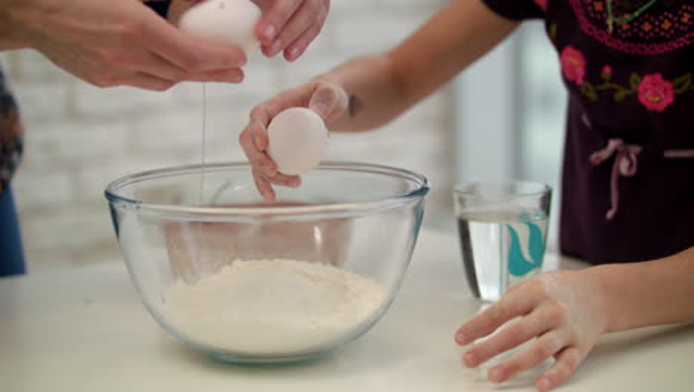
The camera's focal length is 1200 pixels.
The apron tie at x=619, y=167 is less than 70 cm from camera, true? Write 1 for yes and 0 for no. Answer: 0
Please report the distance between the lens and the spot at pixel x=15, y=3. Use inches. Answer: approximately 33.6 in
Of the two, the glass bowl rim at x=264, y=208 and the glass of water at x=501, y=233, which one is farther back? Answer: the glass of water
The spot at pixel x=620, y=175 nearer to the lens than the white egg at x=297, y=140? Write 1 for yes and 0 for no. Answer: 0
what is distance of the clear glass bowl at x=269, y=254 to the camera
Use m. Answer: approximately 0.838 m
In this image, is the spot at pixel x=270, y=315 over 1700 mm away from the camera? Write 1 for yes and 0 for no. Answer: 0
